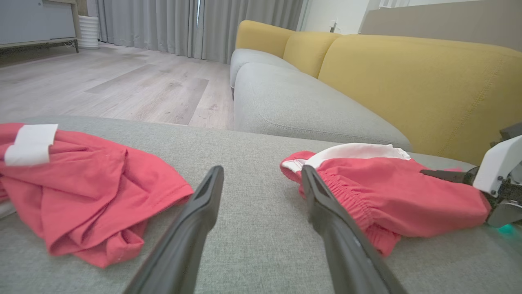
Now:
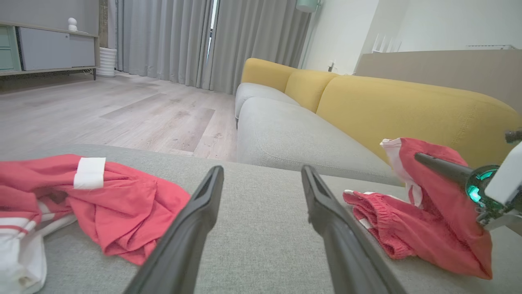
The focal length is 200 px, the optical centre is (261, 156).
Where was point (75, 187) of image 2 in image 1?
[7, 163]
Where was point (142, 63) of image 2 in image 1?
[128, 33]
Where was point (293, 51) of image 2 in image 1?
[291, 12]
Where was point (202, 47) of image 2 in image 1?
[191, 12]
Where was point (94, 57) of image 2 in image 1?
[74, 27]
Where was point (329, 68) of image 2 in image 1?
[331, 29]
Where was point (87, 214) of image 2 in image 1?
[30, 199]
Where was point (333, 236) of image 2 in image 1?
on the gripper
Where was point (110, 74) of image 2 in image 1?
[93, 46]
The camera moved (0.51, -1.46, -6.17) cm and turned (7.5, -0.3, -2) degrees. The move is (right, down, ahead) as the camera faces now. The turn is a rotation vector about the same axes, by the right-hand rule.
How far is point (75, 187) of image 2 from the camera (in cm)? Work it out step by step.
Match in image 1: (7, 163)
Lens distortion: too large to triangulate
Depth by eye ≈ 19.0 cm
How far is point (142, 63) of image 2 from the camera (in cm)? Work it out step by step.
Match in image 1: (128, 33)
Lens distortion: small
Corrected for the turn = (128, 33) rotated by (-7.5, 0.3, 2) degrees = (142, 63)
Parallax in x = 142 - 142 = 0 px, too small to triangulate
Depth by eye ≈ 307.7 cm
